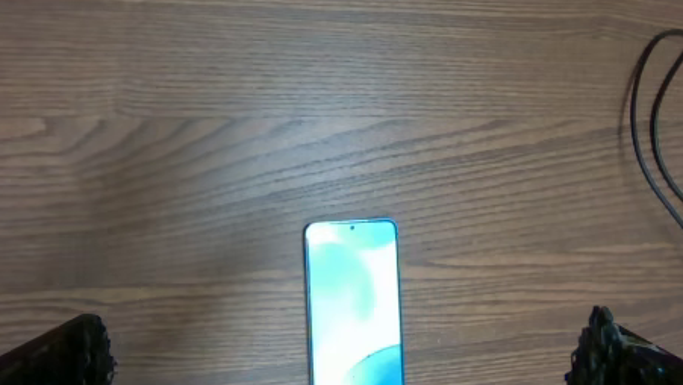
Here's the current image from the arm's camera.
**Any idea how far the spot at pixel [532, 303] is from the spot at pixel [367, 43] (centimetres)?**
27.2

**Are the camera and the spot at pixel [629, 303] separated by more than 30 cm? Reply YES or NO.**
YES

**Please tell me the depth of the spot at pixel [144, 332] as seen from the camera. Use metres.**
0.368

